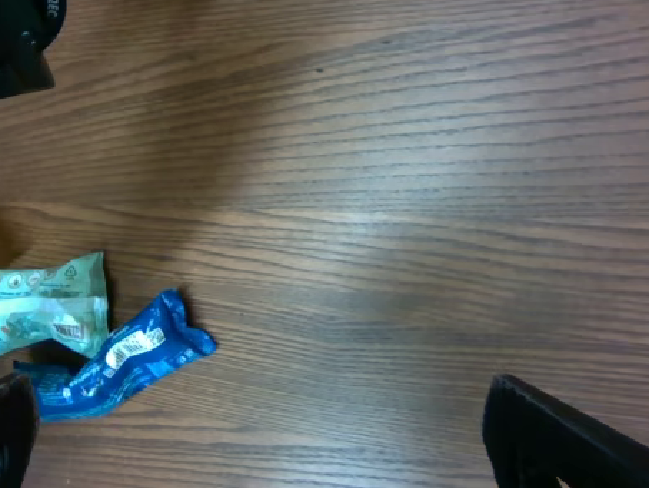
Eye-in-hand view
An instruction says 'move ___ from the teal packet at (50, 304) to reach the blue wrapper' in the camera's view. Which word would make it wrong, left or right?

left

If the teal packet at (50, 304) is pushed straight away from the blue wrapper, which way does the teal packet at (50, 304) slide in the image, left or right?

left

